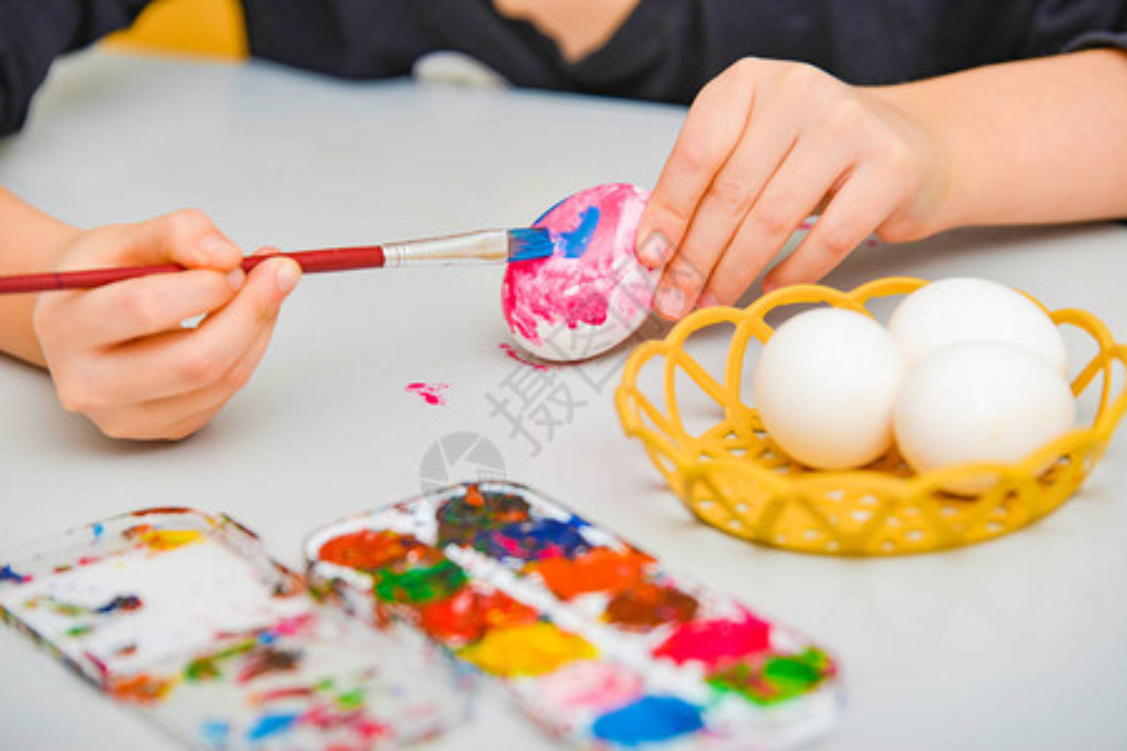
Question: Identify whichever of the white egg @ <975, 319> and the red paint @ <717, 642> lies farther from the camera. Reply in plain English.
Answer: That's the white egg.

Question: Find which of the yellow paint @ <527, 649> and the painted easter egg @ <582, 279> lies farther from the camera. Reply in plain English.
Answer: It would be the painted easter egg.

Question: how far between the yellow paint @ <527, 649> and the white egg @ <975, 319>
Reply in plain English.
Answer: Estimated: 6.3 in.

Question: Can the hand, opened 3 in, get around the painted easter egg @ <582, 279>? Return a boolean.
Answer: True

